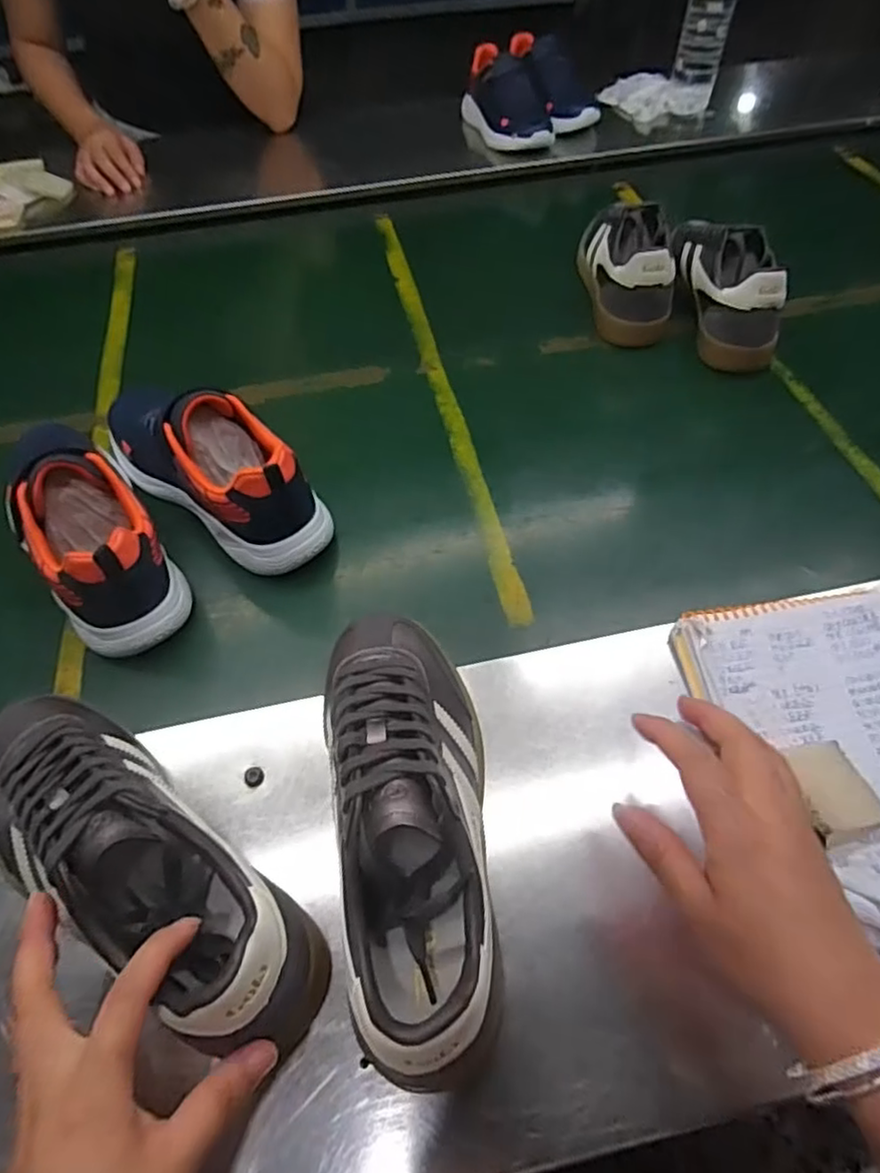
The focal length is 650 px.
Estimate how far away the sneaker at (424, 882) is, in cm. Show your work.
Edge pixels: (392, 618), (436, 1092)
True span parallel to the image plane ≈ 26.0 cm
Apparent span = √((436 − 392)² + (1092 − 618)²) = 476 px
Distance = focal length × true span / apparent span = 650 × 26.0 / 476 = 35.5 cm
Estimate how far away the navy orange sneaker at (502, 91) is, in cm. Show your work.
Edge pixels: (482, 43), (537, 151)
True span parallel to the image plane ≈ 17.2 cm
Apparent span = √((537 − 482)² + (151 − 43)²) = 121 px
Distance = focal length × true span / apparent span = 650 × 17.2 / 121 = 92.4 cm
